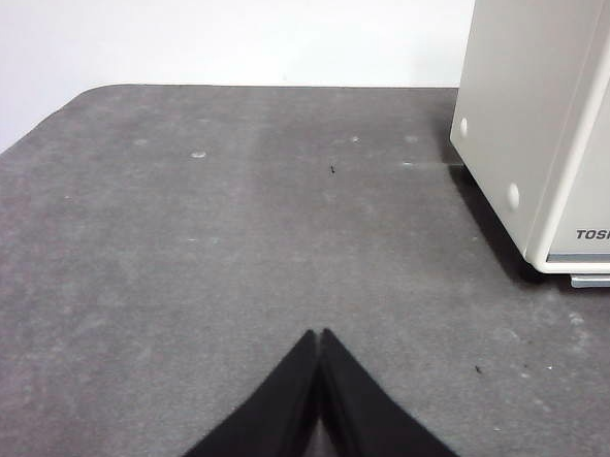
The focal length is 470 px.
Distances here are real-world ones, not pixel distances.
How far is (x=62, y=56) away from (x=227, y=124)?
0.297 m

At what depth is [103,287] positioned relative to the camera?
326 millimetres

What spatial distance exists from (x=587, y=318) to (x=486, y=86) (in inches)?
7.34

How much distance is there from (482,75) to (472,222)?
4.69 inches

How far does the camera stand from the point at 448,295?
31.6 centimetres

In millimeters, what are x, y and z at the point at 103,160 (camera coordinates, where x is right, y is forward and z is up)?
(-209, 496, 71)

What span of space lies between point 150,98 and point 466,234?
0.489m

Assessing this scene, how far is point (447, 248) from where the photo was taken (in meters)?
0.361

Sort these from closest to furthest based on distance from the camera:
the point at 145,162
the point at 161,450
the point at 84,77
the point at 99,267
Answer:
the point at 161,450, the point at 99,267, the point at 145,162, the point at 84,77

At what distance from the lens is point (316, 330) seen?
28.9 cm

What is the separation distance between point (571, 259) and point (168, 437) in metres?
0.254

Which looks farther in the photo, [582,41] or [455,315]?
[455,315]

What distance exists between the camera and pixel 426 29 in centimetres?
67.2

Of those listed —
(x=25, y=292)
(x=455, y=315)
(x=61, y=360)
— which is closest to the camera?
(x=61, y=360)

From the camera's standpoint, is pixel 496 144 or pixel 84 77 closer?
pixel 496 144

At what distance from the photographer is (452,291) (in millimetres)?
319

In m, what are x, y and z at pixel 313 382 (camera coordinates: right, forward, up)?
(0.002, 0.105, -0.035)

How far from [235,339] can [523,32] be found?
0.880 ft

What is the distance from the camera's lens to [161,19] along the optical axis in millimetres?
662

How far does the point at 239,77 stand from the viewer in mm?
707

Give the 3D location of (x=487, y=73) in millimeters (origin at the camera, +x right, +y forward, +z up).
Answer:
(142, 362, 120)

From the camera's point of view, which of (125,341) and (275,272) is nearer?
(125,341)

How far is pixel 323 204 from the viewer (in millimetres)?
418
